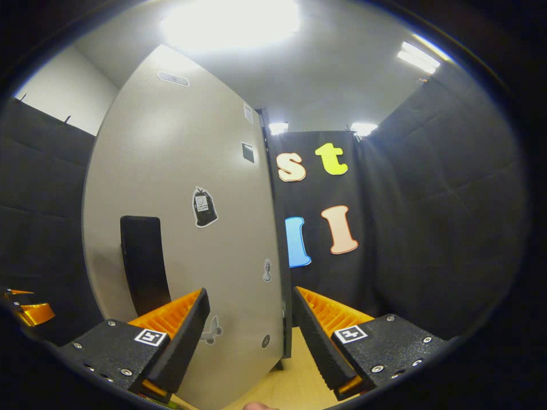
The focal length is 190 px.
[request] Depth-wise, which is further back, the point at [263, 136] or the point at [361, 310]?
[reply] The point at [361, 310]
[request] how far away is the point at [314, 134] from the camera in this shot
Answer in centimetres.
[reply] Roughly 131.0 centimetres
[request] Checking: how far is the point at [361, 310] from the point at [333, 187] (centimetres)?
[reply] Roughly 86.8 centimetres
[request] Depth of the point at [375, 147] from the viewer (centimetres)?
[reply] Roughly 103.8 centimetres
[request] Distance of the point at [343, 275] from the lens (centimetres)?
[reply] Roughly 85.4 centimetres
